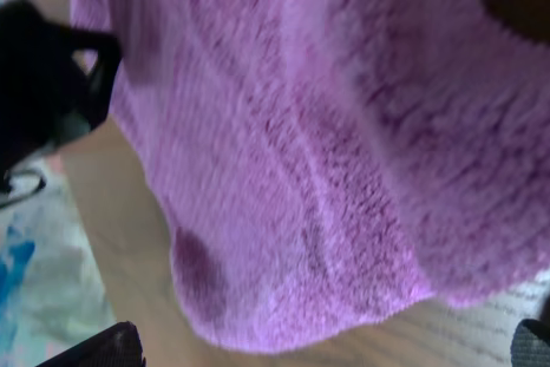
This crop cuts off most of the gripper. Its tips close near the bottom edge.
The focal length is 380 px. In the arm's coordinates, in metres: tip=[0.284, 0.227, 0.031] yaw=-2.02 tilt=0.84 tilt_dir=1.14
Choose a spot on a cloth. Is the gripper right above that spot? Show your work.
Cloth: at (420, 117)
Spot straight below the gripper: (414, 289)
Gap right in the picture ≈ 0.002 m
Gap up in the picture ≈ 0.054 m
Picture right, in the arm's axes = (cos(yaw), sin(yaw)) = (cos(-2.02), sin(-2.02)) = (-0.434, -0.901)
Picture up, in the arm's axes = (-sin(yaw), cos(yaw)) = (0.901, -0.434)
Move = gap right × picture right + gap up × picture up = 0.002 × (-0.434, -0.901) + 0.054 × (0.901, -0.434) = (0.048, -0.025) m
New position = tip + move = (0.284, 0.227) + (0.048, -0.025) = (0.332, 0.202) m
Length of the move = √(0.048² + (-0.025)²) = 0.054 m
Lined up (within 0.02 m)? 0.054 ≥ 0.02, so no
